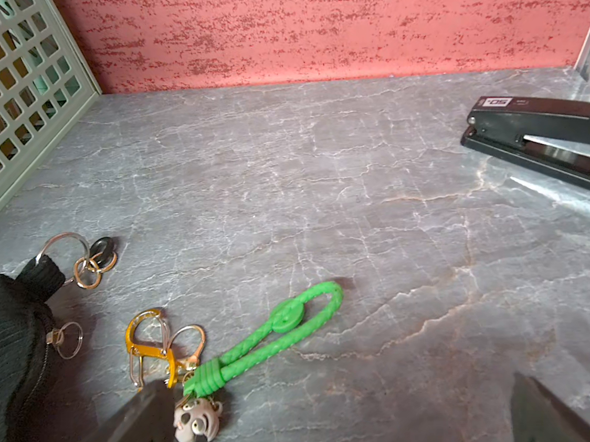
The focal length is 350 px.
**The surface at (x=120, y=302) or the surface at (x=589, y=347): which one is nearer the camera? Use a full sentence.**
Of the two, the surface at (x=120, y=302) and the surface at (x=589, y=347), the one nearest the camera is the surface at (x=589, y=347).

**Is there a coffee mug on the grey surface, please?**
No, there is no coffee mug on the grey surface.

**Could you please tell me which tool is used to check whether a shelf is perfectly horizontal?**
A spirit level

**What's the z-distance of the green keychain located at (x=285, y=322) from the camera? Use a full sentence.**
Seen from the camera, the green keychain located at (x=285, y=322) lies at a depth of 20.7 centimetres.

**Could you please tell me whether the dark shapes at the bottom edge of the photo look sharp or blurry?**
The dark shapes at the bottom edge look blurry.

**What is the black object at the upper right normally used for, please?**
It is a stapler, normally used for fastening sheets of paper together.

